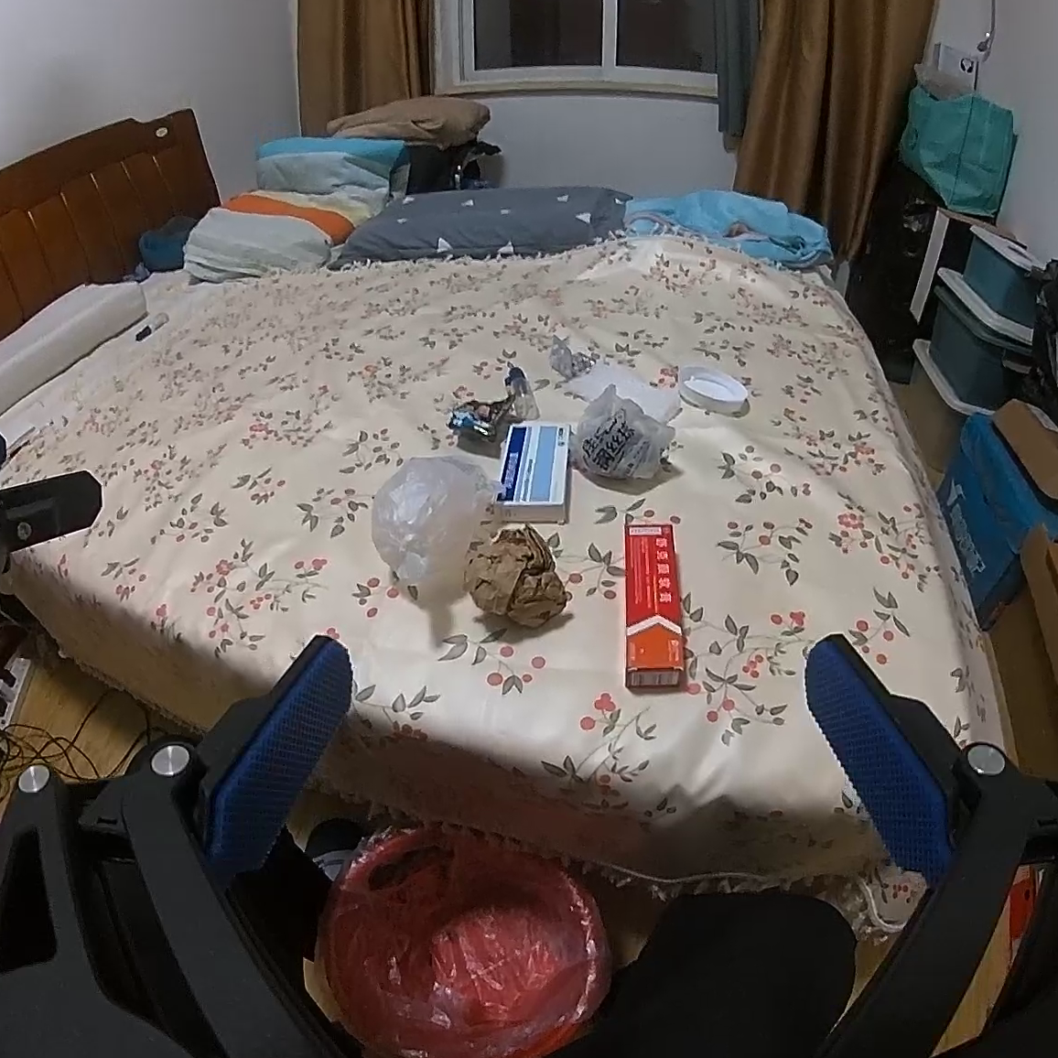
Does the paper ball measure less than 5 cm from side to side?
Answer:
No.
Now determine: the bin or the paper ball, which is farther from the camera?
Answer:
Looks like the bin.
